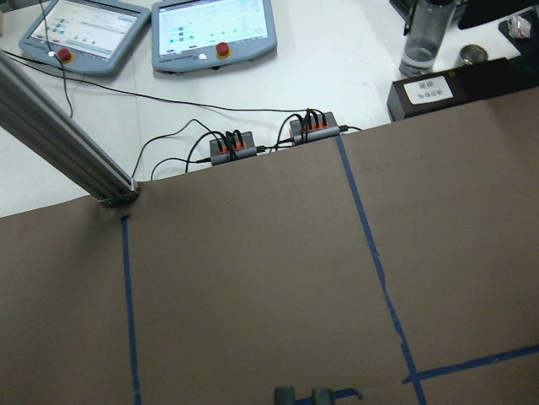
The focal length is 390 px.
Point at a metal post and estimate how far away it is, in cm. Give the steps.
Location: (58, 136)
Edges: (38, 155), (72, 120)
Size in the image = √((72 − 38)² + (155 − 120)²) = 49 px
True size ≈ 6.8 cm
Depth = focal length × true size ÷ size in the image = 390 × 6.8 ÷ 49 = 54.1 cm
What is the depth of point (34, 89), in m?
0.457
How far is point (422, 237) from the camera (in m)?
0.612
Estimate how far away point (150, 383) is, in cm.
57.2
